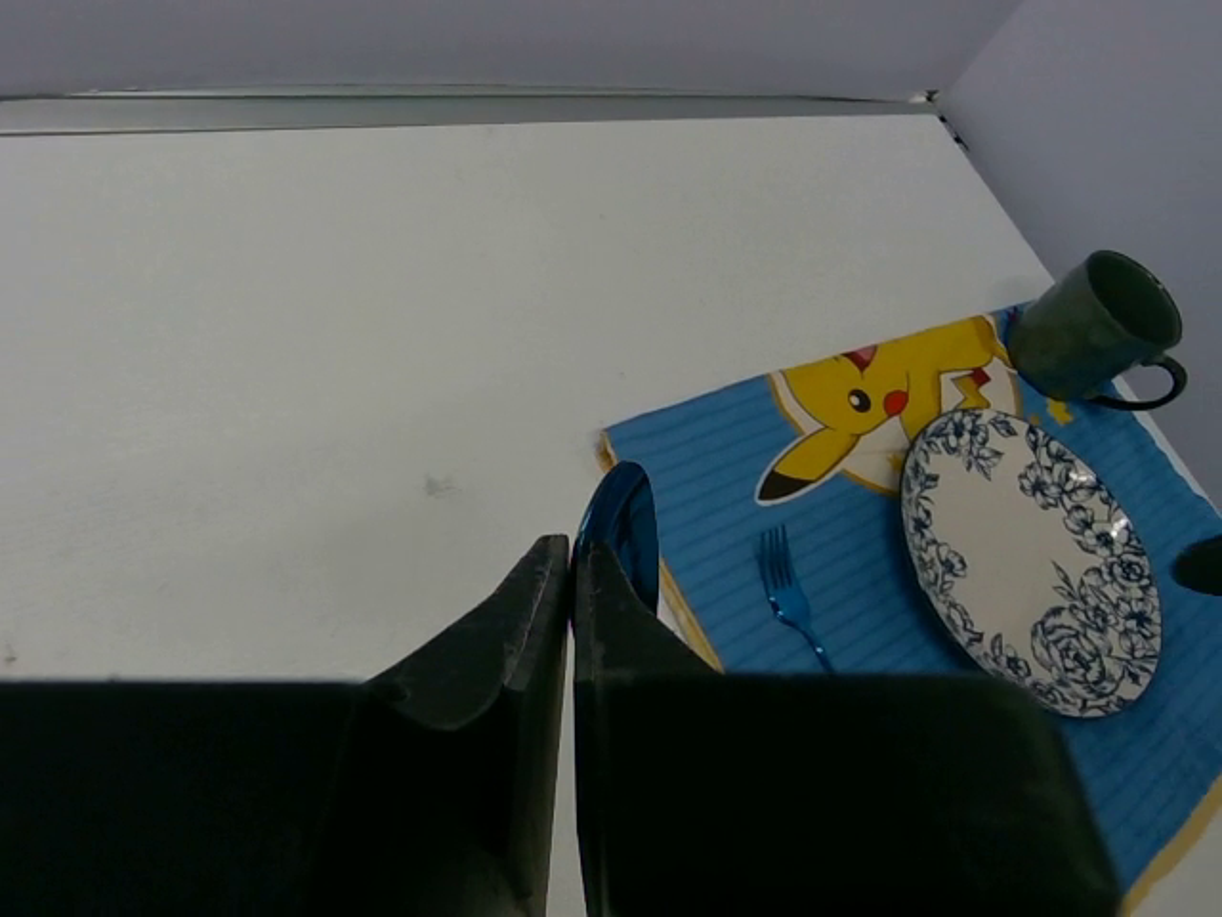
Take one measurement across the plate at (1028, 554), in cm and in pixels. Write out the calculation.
Physical size ≈ 21.2 cm
Edge pixels: (932, 423), (1128, 703)
Size in the image = sqrt((1128 - 932)^2 + (703 - 423)^2) = 342 px
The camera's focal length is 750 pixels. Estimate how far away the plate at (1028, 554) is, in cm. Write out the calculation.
Distance = focal length * physical size / size in the image = 750 * 21.2 / 342 = 46.5 cm
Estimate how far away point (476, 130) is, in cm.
51.6
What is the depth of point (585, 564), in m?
0.127
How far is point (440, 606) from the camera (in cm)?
36.4
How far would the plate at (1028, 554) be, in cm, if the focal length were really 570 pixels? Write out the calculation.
Distance = focal length * physical size / size in the image = 570 * 21.2 / 342 = 35.3 cm
